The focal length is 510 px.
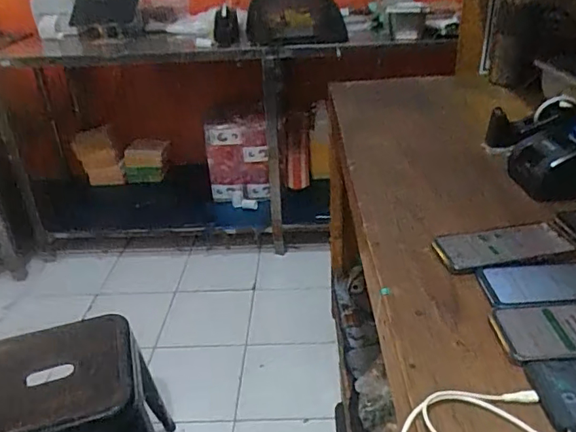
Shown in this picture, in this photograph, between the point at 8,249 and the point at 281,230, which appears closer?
the point at 8,249

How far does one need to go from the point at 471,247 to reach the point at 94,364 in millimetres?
736

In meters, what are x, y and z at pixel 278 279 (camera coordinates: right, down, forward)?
(-0.035, 0.233, 1.877)

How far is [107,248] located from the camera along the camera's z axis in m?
1.956

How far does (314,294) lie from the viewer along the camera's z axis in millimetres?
1775

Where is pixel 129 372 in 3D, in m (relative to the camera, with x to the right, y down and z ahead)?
(-0.299, 0.294, 0.969)

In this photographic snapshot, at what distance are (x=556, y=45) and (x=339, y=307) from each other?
2.911 feet

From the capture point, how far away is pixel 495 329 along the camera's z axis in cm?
52.7

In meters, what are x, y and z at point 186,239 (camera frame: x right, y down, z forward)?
(-0.398, 0.094, 2.020)

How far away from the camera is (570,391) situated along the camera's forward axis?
446 millimetres

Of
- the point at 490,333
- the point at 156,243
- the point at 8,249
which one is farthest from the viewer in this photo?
the point at 156,243

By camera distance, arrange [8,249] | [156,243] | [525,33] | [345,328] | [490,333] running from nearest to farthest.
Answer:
1. [490,333]
2. [525,33]
3. [345,328]
4. [8,249]
5. [156,243]

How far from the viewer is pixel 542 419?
1.408 ft

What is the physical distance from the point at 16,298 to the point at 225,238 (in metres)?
0.750

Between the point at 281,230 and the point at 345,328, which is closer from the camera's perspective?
the point at 345,328

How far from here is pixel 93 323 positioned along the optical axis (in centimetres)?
106.4

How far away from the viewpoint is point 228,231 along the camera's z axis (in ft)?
6.664

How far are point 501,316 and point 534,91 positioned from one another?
737mm

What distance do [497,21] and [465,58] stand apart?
17.9 centimetres

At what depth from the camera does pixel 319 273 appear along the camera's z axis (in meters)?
1.874

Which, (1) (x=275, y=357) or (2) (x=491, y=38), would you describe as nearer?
(2) (x=491, y=38)

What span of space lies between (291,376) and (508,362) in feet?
3.499

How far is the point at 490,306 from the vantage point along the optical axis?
560mm
